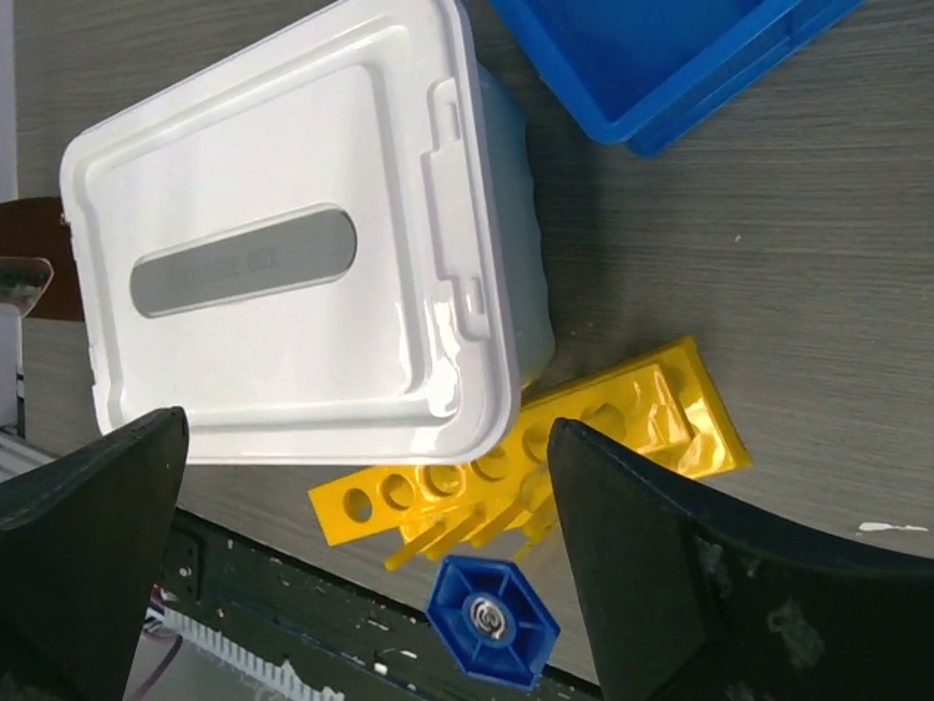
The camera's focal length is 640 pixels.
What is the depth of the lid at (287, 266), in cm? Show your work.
Real size ~ 20.9 cm
Edge pixels: (257, 45), (315, 462)
Apparent size = sqrt((315 - 257)**2 + (462 - 45)**2) = 421 px
Depth = focal length * real size / apparent size = 640 * 20.9 / 421 = 31.8 cm
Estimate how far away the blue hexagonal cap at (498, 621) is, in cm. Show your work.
Real size ~ 5.4 cm
Edge pixels: (429, 600), (554, 638)
Apparent size = sqrt((554 - 429)**2 + (638 - 600)**2) = 131 px
Depth = focal length * real size / apparent size = 640 * 5.4 / 131 = 26.4 cm
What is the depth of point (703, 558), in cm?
8.0
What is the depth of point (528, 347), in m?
0.342
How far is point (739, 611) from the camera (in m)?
0.072
